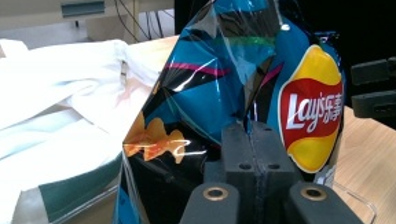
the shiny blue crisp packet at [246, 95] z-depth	11.9 centimetres.
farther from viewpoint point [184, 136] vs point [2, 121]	Point [2, 121].
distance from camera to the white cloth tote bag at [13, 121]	34.0 centimetres.
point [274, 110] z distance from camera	12.3 centimetres.
